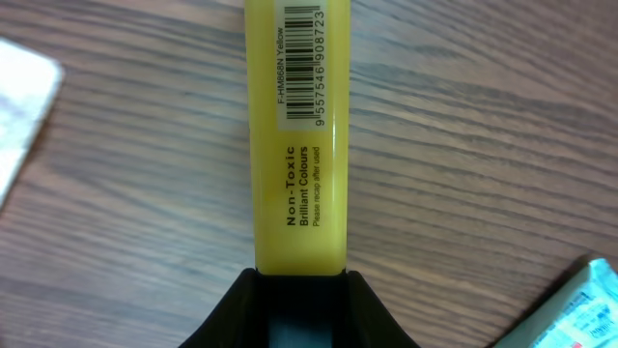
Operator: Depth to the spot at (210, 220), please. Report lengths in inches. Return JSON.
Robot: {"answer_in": 6.8}
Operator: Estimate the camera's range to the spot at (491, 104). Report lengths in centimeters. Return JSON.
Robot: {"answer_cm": 16.4}
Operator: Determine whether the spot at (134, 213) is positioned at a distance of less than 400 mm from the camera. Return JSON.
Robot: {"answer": true}
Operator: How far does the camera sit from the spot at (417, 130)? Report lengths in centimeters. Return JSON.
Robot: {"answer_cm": 16.5}
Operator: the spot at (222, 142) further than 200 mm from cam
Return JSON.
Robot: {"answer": false}
